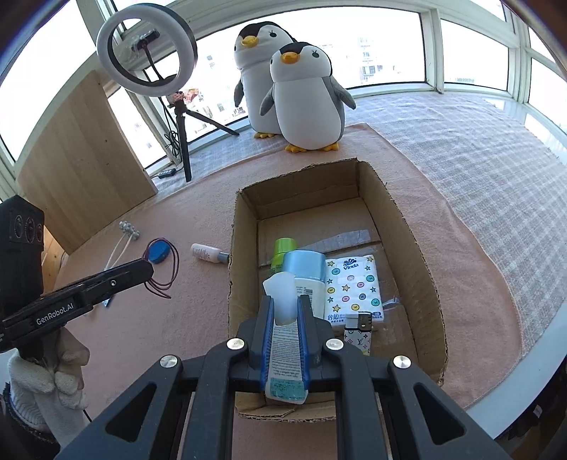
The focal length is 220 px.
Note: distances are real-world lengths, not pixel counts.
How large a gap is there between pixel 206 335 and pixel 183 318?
4.9 centimetres

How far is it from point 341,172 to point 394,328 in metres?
0.196

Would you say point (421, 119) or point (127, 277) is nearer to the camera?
point (127, 277)

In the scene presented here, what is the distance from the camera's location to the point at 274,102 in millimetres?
358

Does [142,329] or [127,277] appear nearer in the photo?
[127,277]

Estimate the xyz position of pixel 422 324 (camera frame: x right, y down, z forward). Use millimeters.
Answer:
(123, 71, 158)

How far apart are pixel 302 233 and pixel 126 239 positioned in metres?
0.428

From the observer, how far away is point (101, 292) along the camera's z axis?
0.371 feet

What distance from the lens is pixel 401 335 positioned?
0.179m

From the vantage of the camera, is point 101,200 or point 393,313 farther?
point 101,200

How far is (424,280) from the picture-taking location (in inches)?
6.21

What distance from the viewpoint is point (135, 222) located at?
45.3 cm

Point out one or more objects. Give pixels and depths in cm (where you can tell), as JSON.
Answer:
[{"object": "green bottle", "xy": [285, 247]}, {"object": "white tube", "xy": [284, 354], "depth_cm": 16.9}, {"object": "lighter", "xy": [358, 332], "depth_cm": 16.3}, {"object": "tissue pack", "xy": [354, 287], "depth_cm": 19.4}, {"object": "blue-capped bottle", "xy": [306, 263], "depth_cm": 20.5}, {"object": "box", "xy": [400, 219], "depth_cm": 18.8}]

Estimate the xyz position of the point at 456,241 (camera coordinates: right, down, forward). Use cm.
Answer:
(22.0, -0.5, 21.6)

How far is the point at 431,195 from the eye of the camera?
0.263 meters

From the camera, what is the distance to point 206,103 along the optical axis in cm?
47.8

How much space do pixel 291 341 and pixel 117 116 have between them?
0.681 meters

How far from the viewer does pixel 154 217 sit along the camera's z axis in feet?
1.413
